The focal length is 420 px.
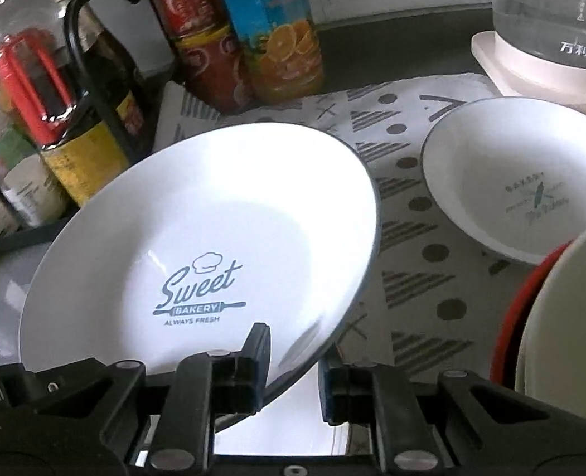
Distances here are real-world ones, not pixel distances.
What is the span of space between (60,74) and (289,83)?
0.229m

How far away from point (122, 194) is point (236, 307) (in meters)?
0.111

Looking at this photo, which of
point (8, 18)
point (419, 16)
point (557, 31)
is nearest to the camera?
point (8, 18)

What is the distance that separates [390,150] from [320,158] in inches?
6.57

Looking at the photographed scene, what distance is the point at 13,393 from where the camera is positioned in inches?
3.96

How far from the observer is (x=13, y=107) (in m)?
0.325

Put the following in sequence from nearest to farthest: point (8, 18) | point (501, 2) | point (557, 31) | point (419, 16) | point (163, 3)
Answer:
point (8, 18), point (557, 31), point (501, 2), point (163, 3), point (419, 16)

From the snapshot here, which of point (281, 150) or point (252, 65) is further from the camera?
point (252, 65)

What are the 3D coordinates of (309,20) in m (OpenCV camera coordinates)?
(0.016, -0.221, 0.380)

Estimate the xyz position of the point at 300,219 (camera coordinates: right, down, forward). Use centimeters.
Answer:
(0.4, -0.9, 20.8)

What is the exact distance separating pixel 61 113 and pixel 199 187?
0.169 meters

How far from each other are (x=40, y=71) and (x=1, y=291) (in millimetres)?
244

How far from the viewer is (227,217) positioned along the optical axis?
0.749 feet

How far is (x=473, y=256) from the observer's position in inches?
10.36

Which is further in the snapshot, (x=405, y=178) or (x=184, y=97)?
(x=184, y=97)

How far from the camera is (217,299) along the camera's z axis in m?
0.196

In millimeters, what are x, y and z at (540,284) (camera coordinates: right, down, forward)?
(106, 20, 154)

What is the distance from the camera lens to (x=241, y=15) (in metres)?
0.358

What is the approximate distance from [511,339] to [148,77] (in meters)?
0.469

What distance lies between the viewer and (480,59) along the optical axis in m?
0.390

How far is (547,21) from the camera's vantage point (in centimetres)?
27.5

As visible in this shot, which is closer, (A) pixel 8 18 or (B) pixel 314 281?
(B) pixel 314 281

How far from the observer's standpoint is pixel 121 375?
86 mm
